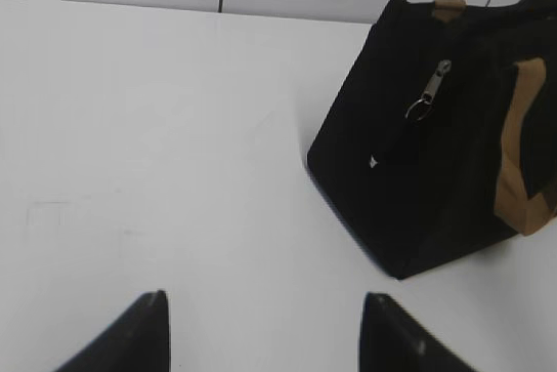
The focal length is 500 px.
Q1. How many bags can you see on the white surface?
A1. There is one bag on the white surface.

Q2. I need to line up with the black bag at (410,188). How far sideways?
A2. right: 11.3 cm

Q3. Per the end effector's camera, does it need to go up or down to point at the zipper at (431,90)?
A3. up

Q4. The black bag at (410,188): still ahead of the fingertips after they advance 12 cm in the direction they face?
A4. yep

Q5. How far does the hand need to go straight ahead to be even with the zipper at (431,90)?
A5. 24.2 cm

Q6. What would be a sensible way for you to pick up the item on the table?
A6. Grip it by its brown strap and lift slowly, since its soft body may sag or shift.

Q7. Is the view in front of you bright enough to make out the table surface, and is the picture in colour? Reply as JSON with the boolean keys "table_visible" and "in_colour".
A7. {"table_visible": true, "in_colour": true}

